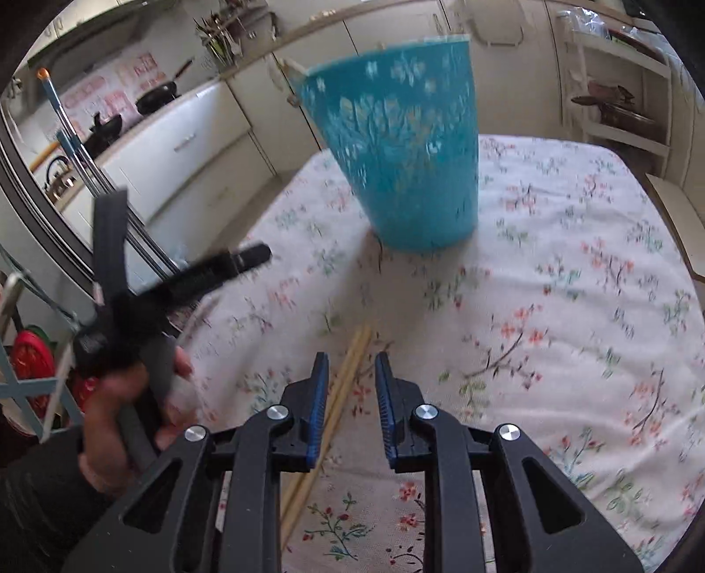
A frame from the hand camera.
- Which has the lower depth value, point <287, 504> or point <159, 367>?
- point <287, 504>
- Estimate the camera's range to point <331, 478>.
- 130 millimeters
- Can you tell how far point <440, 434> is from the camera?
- 67 millimeters
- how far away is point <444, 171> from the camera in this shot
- 154 millimeters
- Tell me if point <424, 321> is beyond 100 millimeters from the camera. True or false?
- true
